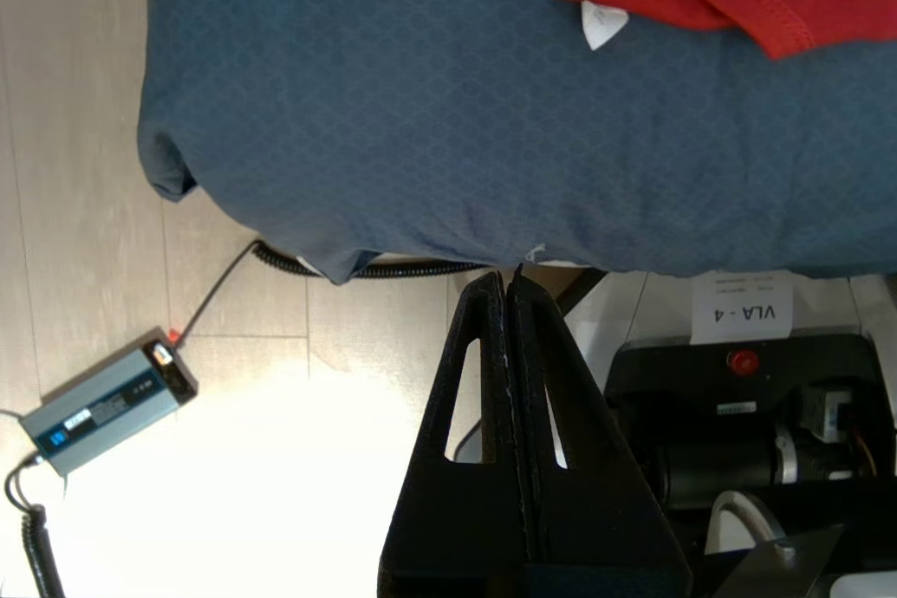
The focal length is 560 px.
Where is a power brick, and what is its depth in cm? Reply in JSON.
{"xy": [108, 399], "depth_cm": 83.0}
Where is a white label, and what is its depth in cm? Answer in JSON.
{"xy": [600, 23], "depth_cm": 19.8}
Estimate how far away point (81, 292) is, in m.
0.817
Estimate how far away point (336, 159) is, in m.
0.241
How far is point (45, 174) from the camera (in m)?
0.778
